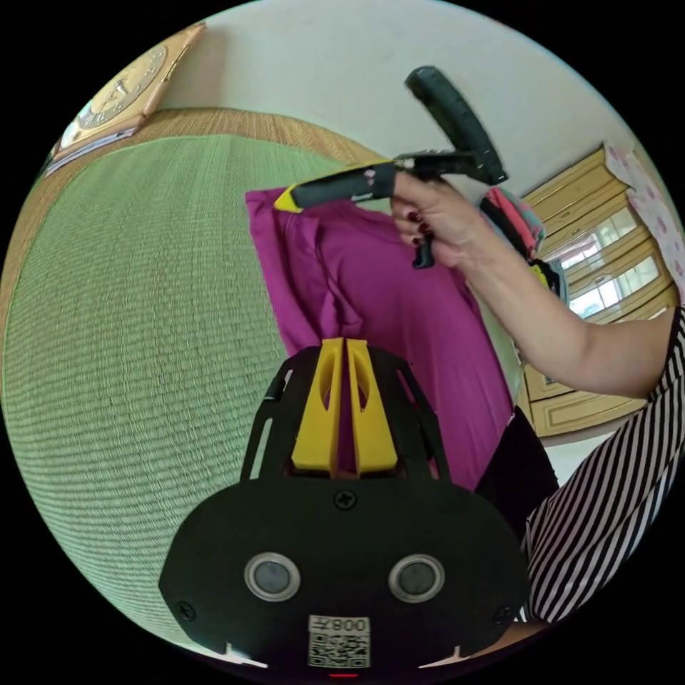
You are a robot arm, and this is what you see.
Estimate the distance between the camera and the magenta t-shirt seen at (399, 307). Give it in centimetres. Round it. Don't use digits.
twenty-five centimetres
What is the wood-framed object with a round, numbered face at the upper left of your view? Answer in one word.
Clock
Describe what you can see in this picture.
A person in a striped top uses a hand-held gripper to handle a magenta garment over a green woven mat, with a clock, a pile of folded fabrics and wooden cabinets around the room.
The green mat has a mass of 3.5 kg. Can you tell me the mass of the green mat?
The green mat has a mass of 3.5 kg.
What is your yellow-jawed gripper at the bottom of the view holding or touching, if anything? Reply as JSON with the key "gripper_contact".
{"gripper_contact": "magenta fabric"}
